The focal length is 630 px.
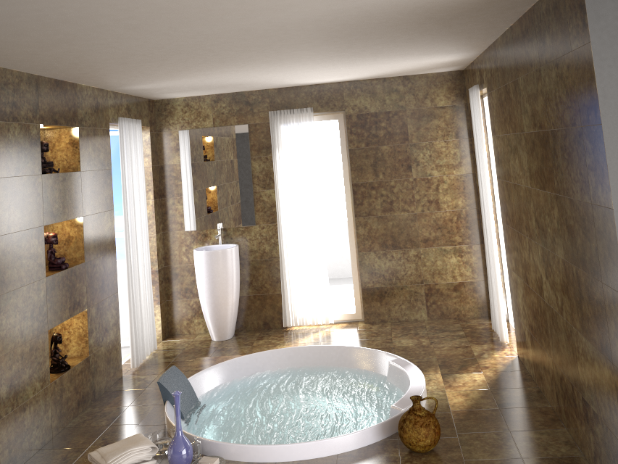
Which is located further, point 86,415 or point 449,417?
point 86,415

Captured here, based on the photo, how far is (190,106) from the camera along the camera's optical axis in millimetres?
6687

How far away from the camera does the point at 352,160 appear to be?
259 inches

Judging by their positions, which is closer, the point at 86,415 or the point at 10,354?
the point at 10,354

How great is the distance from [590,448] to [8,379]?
3.37 meters

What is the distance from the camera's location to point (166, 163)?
6797 mm

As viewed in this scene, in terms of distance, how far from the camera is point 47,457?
14.4ft

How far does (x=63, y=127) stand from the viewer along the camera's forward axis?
192 inches

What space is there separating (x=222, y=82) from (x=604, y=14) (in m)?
3.77

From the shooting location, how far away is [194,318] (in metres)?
6.97

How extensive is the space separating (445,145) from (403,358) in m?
2.42

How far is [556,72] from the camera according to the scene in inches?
124

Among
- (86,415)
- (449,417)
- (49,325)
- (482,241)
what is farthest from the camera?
(482,241)

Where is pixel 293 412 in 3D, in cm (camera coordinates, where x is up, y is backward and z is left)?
(-116, -453, 11)

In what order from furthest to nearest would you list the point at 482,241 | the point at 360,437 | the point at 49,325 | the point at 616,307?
the point at 482,241 > the point at 49,325 > the point at 360,437 > the point at 616,307

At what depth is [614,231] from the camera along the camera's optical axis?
2709mm

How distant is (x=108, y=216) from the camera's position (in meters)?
5.55

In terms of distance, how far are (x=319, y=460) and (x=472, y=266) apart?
3.36 meters

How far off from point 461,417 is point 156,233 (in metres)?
3.64

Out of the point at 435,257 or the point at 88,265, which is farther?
the point at 435,257

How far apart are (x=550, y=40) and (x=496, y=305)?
316cm

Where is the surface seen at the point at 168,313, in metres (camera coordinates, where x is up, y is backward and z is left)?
(-0.83, -7.00, 1.49)

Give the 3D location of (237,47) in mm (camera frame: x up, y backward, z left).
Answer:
(1186, -3944, 466)
